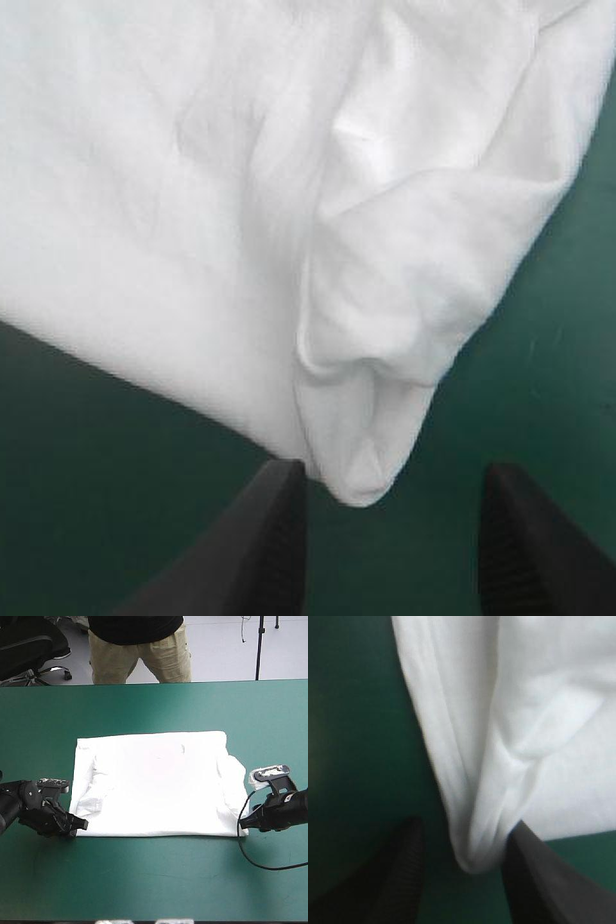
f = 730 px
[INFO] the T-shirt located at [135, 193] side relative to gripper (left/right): left
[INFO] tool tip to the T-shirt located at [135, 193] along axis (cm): 9.5
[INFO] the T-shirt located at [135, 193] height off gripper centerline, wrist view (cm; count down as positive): -3.5
